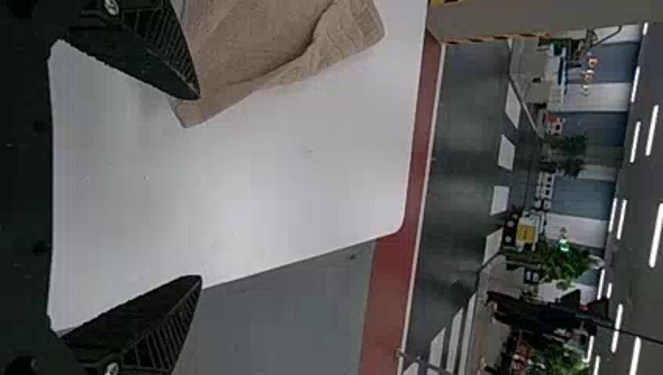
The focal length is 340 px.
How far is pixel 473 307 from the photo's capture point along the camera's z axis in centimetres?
585.4

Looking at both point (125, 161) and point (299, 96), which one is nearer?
point (125, 161)

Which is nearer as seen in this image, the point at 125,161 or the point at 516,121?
the point at 125,161

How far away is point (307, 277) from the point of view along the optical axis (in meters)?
1.789

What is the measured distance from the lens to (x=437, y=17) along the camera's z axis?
8.101 ft

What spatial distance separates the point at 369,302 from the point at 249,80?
2.363m

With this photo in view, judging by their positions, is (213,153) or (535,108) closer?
(213,153)

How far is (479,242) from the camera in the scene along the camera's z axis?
5.666m

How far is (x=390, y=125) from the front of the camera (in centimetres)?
59.0

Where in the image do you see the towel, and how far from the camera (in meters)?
[258, 47], 0.332 meters

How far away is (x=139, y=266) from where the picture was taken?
10.53 inches

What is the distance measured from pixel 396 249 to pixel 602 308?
4.673m

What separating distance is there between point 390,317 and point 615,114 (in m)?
12.532

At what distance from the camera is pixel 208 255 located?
1.048ft

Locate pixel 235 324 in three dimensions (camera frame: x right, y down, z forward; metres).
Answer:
(-0.423, 0.577, 1.411)

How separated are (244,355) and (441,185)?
2.696 meters

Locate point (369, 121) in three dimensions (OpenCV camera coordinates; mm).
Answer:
(52, -102, 532)

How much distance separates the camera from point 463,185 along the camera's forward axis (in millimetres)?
4336
